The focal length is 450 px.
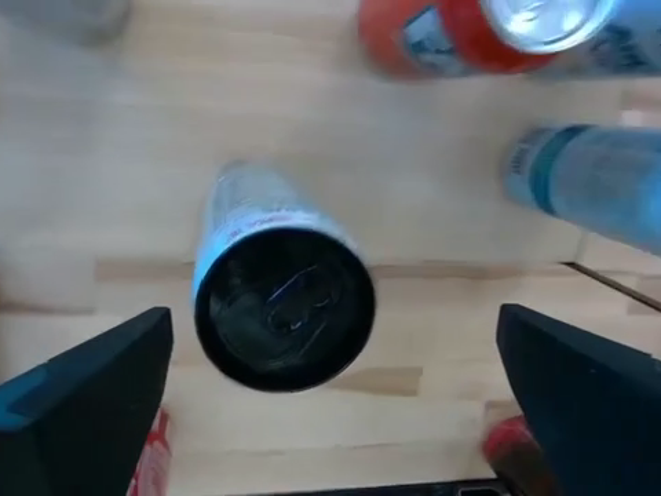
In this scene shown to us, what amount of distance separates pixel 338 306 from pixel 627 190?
16.6cm

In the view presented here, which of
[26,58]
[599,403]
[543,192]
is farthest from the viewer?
[543,192]

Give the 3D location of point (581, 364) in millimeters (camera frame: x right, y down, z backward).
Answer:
(44, 21, -82)

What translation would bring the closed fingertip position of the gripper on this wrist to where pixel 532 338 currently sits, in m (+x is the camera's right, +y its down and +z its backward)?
(0.041, -0.001, 0.014)

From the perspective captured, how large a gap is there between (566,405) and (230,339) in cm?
8.3

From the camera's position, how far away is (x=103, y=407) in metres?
0.072

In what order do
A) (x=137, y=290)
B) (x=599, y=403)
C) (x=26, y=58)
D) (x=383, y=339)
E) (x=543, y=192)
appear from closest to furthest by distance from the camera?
1. (x=599, y=403)
2. (x=26, y=58)
3. (x=543, y=192)
4. (x=137, y=290)
5. (x=383, y=339)

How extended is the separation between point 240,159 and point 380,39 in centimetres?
10.3

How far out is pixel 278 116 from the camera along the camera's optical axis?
264 mm

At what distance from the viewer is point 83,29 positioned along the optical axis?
0.746ft

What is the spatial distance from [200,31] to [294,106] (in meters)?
0.066

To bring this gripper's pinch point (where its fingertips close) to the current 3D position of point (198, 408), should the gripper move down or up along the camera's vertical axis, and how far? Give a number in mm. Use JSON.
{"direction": "down", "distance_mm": 115}

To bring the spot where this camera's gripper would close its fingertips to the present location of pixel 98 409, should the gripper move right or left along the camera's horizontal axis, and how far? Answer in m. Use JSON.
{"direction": "left", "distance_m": 0.039}

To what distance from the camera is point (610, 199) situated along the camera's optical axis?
22.6 cm

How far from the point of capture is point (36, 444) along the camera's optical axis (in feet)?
0.183

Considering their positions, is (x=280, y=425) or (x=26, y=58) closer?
(x=26, y=58)

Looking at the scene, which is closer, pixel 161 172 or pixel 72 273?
pixel 161 172

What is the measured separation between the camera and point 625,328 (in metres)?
0.441

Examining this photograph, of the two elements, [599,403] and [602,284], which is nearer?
[599,403]

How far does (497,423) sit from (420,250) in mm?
234

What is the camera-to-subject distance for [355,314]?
0.134m

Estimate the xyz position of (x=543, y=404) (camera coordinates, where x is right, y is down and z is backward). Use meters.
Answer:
(0.042, 0.031, -0.093)

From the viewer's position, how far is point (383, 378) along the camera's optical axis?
1.306 feet

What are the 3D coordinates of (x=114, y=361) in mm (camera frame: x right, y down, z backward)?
(-38, 20, -75)

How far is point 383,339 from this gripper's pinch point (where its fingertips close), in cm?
28.5

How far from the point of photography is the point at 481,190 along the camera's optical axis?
0.310m

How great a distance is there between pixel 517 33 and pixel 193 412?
1.137 feet
